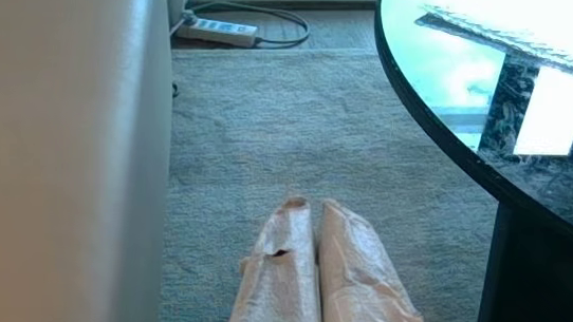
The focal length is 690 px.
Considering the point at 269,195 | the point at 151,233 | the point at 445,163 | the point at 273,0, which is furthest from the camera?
the point at 273,0

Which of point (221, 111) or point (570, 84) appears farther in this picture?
point (221, 111)

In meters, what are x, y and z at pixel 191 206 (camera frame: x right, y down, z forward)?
(-0.163, 0.079, 1.157)

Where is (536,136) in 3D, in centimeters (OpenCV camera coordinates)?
(20.1, -1.7, 57.7)

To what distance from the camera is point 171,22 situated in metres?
1.642

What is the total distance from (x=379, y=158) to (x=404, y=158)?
4.7cm

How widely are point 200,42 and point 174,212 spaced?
2.037 feet

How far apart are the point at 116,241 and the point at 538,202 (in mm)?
308

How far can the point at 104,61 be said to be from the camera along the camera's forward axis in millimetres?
653

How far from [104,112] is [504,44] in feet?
1.277

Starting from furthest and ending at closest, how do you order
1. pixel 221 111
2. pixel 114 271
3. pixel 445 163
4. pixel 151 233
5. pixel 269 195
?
pixel 221 111
pixel 445 163
pixel 269 195
pixel 151 233
pixel 114 271

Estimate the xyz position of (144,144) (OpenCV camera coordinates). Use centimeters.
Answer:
(-13.6, -1.4, 65.2)

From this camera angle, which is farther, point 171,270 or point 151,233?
point 171,270

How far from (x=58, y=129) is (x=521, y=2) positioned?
507mm

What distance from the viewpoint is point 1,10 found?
2.281 ft

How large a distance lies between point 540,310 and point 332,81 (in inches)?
32.25

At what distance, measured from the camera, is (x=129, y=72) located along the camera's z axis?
0.663m

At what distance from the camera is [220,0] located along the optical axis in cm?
181.8

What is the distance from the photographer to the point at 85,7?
72.3cm

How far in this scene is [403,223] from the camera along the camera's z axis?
1146 mm

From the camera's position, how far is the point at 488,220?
3.794ft

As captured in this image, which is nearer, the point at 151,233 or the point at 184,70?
the point at 151,233

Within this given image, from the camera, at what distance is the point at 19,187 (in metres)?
0.497
